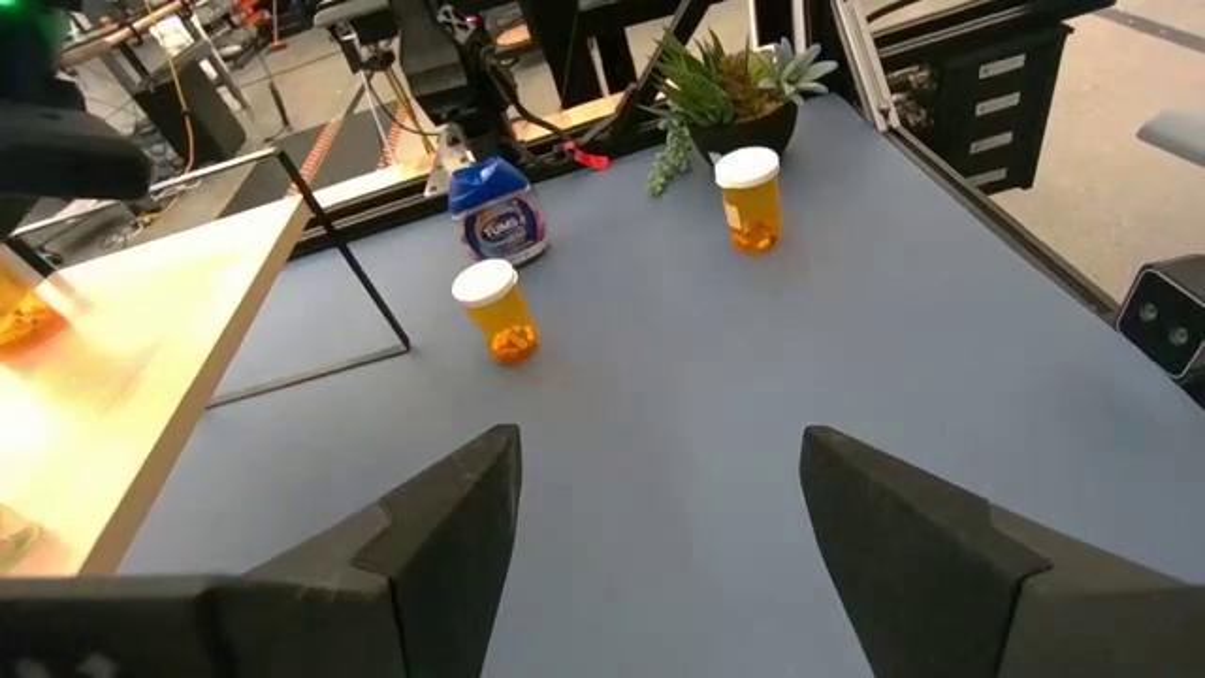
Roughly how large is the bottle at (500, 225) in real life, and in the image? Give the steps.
True size ~ 8.7 cm
Opposite edges: (477, 164), (514, 263)
Apparent size = sqrt((514 - 477)**2 + (263 - 164)**2) = 106 px
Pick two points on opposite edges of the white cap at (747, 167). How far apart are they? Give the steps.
True size ~ 4.6 cm
Opposite edges: (714, 167), (778, 167)
Apparent size = 778 - 714 = 64 px
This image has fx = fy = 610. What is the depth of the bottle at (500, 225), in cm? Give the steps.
Depth = focal length * true size / apparent size = 610 * 8.7 / 106 = 50.1 cm
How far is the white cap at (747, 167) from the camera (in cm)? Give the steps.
Depth = focal length * true size / apparent size = 610 * 4.6 / 64 = 43.8 cm
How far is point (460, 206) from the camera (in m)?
0.498
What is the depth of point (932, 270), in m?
0.400
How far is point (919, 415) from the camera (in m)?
0.324
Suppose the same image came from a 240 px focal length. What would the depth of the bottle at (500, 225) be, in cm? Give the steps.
Depth = focal length * true size / apparent size = 240 * 8.7 / 106 = 19.7 cm
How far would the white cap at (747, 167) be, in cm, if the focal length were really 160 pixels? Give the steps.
Depth = focal length * true size / apparent size = 160 * 4.6 / 64 = 11.5 cm
